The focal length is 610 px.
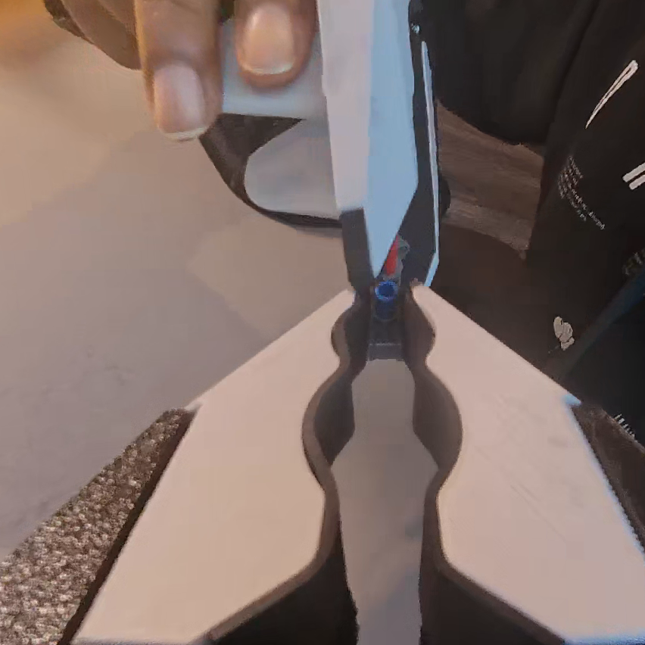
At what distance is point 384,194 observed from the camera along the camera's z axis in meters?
0.130

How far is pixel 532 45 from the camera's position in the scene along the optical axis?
13.66 inches

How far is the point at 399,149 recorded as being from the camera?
0.439ft

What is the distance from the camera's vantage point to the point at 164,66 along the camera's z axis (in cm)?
14.3

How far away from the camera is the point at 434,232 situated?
0.166 m

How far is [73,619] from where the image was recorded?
0.223 ft

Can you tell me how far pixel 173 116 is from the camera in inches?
5.70

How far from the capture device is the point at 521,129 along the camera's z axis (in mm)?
374
